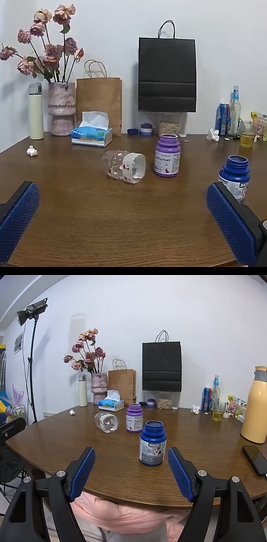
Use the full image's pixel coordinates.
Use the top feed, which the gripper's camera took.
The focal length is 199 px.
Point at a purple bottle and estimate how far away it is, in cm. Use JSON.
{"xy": [167, 157], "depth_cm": 46.2}
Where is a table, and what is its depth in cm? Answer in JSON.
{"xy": [92, 226], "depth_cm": 28.1}
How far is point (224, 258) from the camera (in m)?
0.196
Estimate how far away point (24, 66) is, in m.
0.702
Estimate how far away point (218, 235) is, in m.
0.248
